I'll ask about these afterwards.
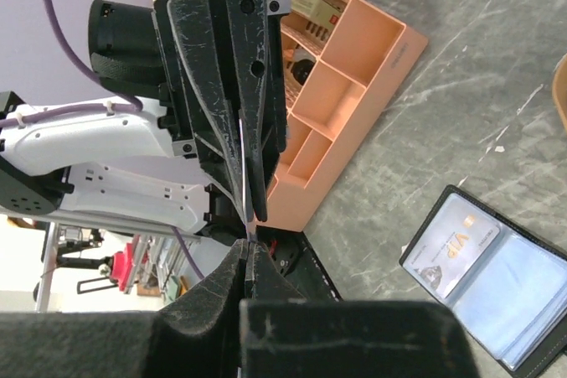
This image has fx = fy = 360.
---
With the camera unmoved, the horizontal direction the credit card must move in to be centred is left.
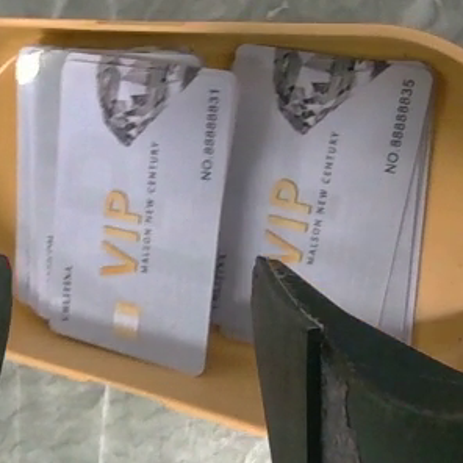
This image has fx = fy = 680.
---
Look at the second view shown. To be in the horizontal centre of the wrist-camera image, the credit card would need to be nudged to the right.
